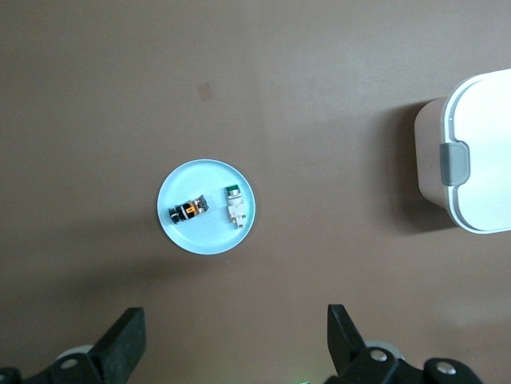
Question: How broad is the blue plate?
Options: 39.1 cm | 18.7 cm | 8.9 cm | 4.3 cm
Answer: 18.7 cm

